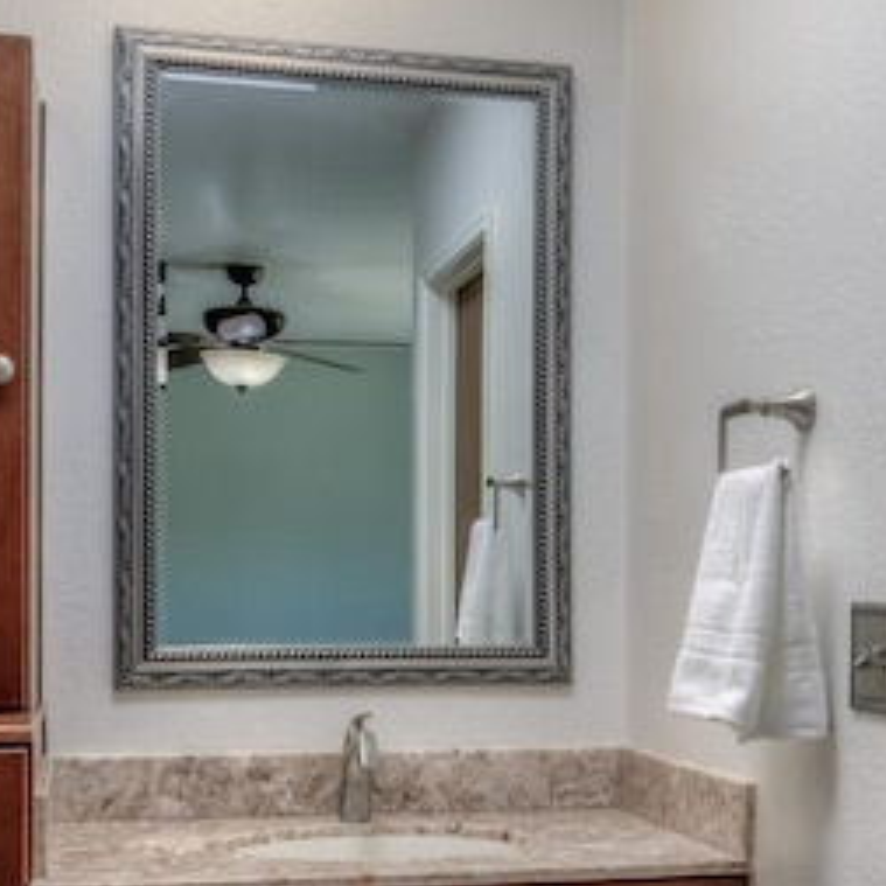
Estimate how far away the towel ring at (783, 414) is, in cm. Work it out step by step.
Edge pixels: (715, 428), (814, 428)
Physical size ~ 12.4 cm
Size in pixels = 814 - 715 = 99 px
Focal length ~ 1660 px
Distance = focal length * physical size / size in pixels = 1660 * 12.4 / 99 = 207.9 cm
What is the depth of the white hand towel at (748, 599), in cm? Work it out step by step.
Edge pixels: (748, 465), (748, 742)
Physical size ~ 33.3 cm
Size in pixels = 742 - 465 = 277 px
Distance = focal length * physical size / size in pixels = 1660 * 33.3 / 277 = 199.6 cm
